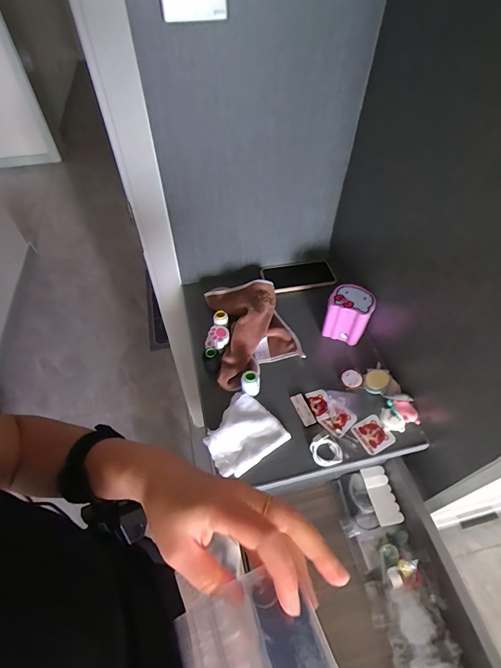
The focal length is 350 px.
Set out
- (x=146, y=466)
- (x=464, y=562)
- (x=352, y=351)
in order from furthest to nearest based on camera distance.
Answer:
(x=464, y=562)
(x=352, y=351)
(x=146, y=466)

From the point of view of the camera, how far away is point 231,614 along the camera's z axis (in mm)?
388

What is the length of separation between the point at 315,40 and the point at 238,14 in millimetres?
114

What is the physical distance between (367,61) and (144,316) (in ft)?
3.92

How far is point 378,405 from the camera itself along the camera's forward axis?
1.954 ft

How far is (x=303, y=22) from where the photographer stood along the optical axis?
455mm

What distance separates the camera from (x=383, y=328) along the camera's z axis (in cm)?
64.5

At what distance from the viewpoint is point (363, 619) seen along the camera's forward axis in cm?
52.3

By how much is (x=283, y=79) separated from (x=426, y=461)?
0.71 meters

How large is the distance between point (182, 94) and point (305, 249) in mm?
380

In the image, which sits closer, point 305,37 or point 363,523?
point 305,37

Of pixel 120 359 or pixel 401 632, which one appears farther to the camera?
pixel 120 359

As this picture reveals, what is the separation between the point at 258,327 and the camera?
2.118 feet

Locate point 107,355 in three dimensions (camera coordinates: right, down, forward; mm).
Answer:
(-560, 85, 1354)

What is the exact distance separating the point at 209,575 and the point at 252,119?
57.7cm

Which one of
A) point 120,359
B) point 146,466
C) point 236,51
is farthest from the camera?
point 120,359

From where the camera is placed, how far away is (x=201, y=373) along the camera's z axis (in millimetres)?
638

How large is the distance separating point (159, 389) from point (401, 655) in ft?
3.35

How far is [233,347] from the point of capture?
634 millimetres

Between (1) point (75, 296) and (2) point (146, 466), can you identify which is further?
(1) point (75, 296)

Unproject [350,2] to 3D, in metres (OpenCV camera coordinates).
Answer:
(0.131, -0.435, 0.454)

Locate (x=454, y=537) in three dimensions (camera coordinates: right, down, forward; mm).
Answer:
(643, 642, 1092)

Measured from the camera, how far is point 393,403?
0.58m
